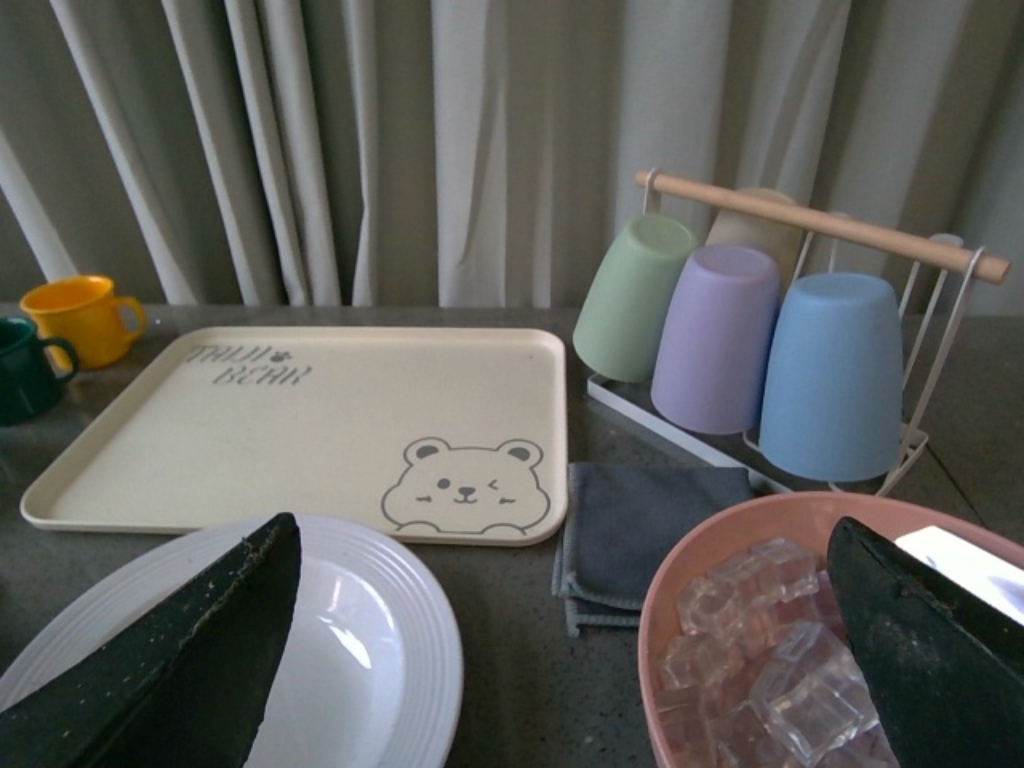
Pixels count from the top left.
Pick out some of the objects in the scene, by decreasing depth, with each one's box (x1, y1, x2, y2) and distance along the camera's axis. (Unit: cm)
yellow mug: [21, 275, 147, 370], 57.3 cm
dark green mug: [0, 317, 78, 426], 53.0 cm
cream bear tray: [21, 328, 568, 546], 50.2 cm
beige cup: [706, 187, 803, 293], 45.2 cm
green cup: [573, 214, 698, 382], 44.7 cm
dark gray cloth: [552, 462, 754, 637], 40.0 cm
purple cup: [651, 245, 781, 435], 38.0 cm
blue cup: [760, 272, 902, 482], 34.8 cm
white plate: [0, 515, 462, 768], 32.3 cm
pink bowl: [638, 491, 1024, 768], 30.2 cm
clear plastic ice cube: [750, 538, 818, 602], 29.2 cm
clear plastic ice cube: [707, 552, 763, 602], 28.8 cm
clear plastic ice cube: [677, 578, 741, 643], 27.8 cm
clear plastic ice cube: [774, 622, 878, 736], 27.5 cm
clear plastic ice cube: [659, 634, 742, 688], 26.3 cm
clear plastic ice cube: [762, 675, 859, 768], 24.7 cm
clear plastic ice cube: [658, 685, 717, 768], 24.3 cm

